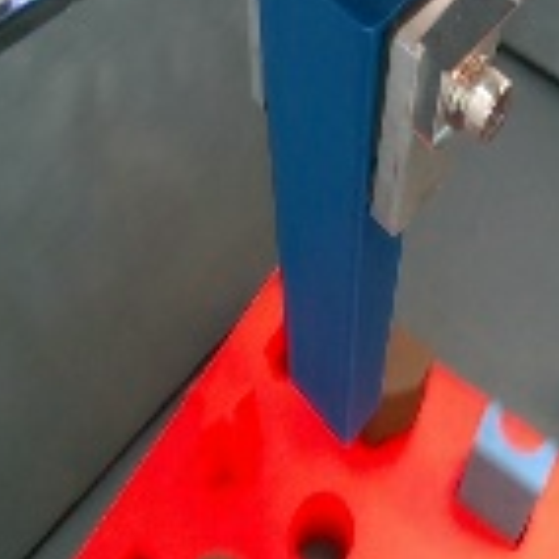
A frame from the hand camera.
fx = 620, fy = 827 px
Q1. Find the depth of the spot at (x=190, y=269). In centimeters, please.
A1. 45.3 centimeters.

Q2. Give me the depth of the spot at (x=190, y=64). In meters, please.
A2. I'd say 0.452 meters.

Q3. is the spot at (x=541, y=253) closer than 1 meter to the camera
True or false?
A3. true

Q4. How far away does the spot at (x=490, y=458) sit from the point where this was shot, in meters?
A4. It's roughly 0.316 meters from the lens.

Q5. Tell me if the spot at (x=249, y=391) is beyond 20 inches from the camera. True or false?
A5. false

